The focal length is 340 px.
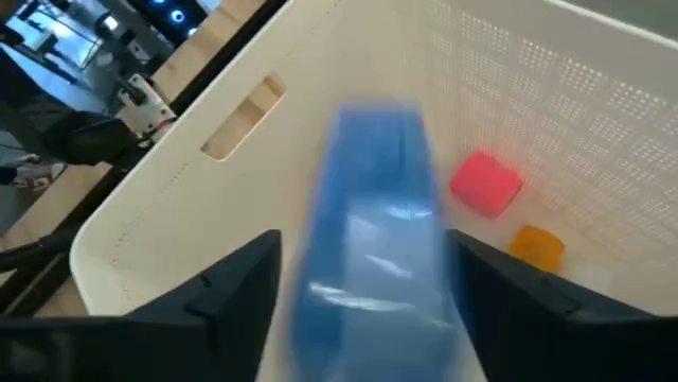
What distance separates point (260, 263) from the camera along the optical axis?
0.081 meters

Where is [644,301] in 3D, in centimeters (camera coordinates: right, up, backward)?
(24.2, -8.7, -26.9)

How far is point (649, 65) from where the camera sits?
16.5cm

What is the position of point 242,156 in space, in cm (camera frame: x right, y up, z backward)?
(-7.8, 2.9, -28.1)

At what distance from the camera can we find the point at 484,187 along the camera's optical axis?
0.317 meters

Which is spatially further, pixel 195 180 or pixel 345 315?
pixel 195 180

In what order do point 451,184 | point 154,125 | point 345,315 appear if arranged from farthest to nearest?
1. point 154,125
2. point 451,184
3. point 345,315

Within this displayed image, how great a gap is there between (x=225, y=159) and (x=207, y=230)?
2.78 inches

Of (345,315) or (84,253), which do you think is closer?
(345,315)

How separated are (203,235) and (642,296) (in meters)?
0.363

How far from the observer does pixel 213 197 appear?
11.28 inches

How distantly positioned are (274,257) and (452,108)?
285mm

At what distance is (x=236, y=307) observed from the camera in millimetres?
68

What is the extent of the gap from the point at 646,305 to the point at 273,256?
0.320 m

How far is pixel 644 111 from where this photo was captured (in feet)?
0.599

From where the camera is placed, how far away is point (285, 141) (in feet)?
0.990

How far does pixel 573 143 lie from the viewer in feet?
0.777
